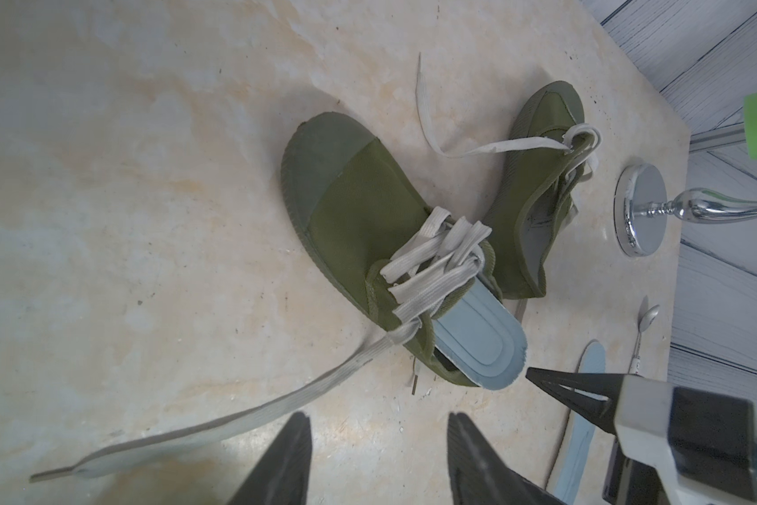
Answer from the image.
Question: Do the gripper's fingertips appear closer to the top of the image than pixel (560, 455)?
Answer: Yes

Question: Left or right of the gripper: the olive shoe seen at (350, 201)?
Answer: Left

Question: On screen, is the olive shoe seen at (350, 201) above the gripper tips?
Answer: Yes

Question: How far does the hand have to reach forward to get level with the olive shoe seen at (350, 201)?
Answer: 14.1 cm

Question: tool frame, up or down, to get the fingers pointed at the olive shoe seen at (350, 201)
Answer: Up

